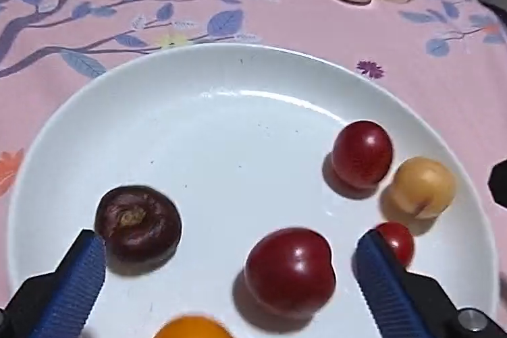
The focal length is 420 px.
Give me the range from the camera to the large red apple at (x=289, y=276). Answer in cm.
16.3 centimeters
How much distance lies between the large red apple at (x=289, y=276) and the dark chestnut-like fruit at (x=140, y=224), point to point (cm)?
7.2 centimeters
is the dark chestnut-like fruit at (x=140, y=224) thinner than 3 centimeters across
no
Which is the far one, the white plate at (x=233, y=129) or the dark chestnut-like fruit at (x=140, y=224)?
the white plate
